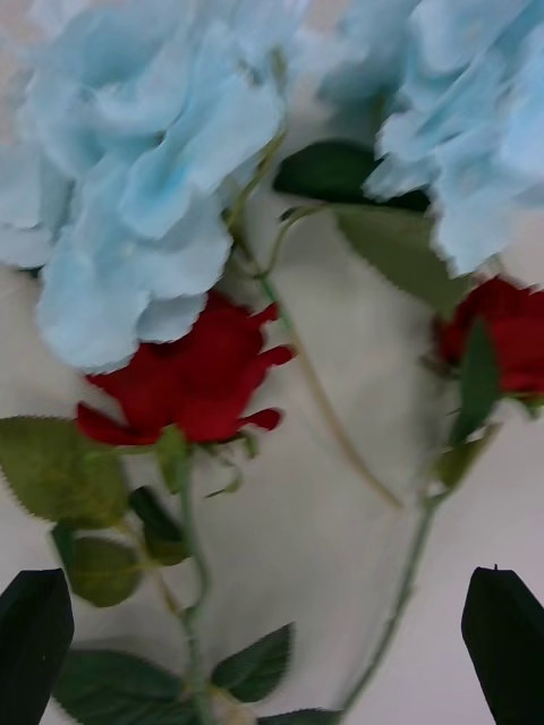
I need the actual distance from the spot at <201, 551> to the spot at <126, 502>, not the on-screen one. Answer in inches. 2.0 inches
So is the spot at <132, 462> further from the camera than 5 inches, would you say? Yes
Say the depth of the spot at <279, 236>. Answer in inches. 9.4 inches
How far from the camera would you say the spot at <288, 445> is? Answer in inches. 9.8 inches
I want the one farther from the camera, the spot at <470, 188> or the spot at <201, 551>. The spot at <201, 551>
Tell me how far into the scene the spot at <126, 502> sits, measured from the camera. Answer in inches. 8.2 inches
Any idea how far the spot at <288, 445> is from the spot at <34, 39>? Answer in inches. 8.9 inches
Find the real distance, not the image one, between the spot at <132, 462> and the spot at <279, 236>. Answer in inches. 5.5 inches
